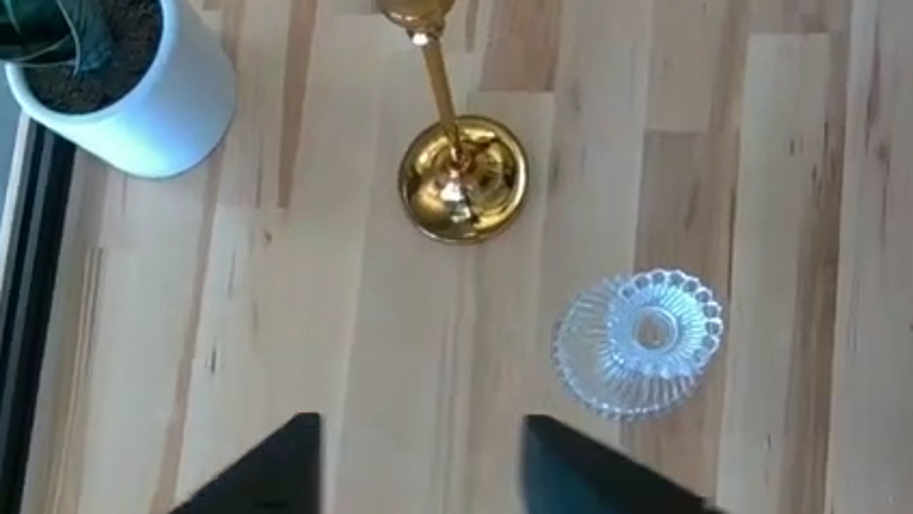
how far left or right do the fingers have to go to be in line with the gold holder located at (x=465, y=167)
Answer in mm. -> right: 41
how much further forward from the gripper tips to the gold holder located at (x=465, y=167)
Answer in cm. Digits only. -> 26.1
